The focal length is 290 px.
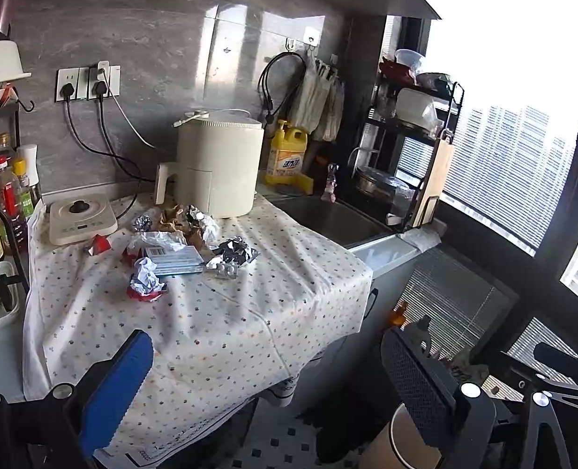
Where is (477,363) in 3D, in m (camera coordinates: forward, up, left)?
(0.933, -0.520, -0.808)

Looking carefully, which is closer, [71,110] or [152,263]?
[152,263]

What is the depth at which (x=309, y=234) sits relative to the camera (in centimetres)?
75.4

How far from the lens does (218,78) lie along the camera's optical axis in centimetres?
78.5

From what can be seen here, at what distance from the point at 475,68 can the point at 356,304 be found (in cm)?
102.7

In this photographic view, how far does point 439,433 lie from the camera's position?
0.06m

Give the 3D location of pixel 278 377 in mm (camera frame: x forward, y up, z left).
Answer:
(552, -299, 18)

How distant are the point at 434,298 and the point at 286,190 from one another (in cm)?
76.0

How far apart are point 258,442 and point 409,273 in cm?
94.9

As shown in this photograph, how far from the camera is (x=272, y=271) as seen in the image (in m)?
0.59

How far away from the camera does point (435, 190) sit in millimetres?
895

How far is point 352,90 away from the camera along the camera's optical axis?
1042 mm

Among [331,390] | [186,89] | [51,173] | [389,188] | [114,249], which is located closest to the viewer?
[114,249]

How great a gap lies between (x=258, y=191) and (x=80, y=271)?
0.65m

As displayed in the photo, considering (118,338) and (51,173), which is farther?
(51,173)

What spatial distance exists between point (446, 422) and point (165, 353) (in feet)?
1.26

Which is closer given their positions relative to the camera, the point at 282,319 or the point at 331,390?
the point at 282,319

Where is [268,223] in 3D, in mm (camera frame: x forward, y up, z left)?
(762, 30, 53)

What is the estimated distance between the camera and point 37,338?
0.28 metres

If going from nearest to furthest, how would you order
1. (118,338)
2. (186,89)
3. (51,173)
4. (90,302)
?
(118,338) < (90,302) < (51,173) < (186,89)

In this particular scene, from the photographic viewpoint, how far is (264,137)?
100.1 cm

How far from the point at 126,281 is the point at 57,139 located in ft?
1.55

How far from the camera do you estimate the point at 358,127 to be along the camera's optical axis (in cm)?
106.1
